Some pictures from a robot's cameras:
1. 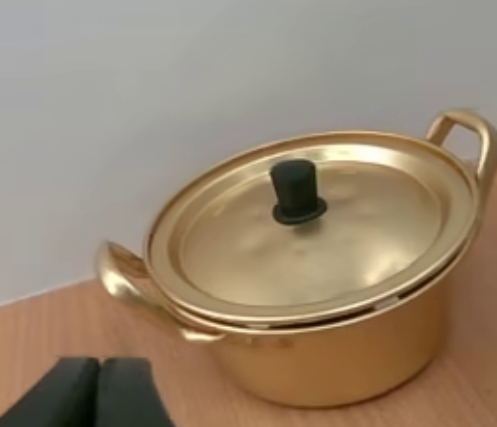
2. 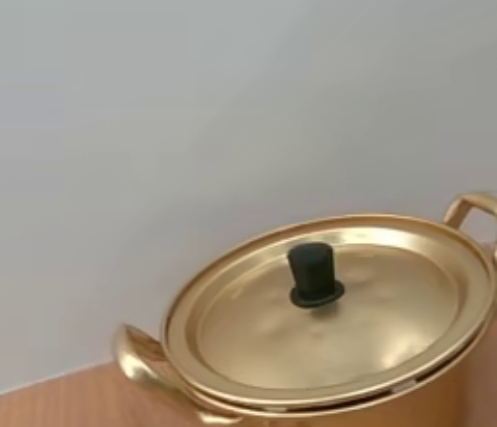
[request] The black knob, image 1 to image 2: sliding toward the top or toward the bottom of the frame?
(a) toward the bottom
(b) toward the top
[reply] (a) toward the bottom
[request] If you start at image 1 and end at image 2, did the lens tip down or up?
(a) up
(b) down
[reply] (a) up
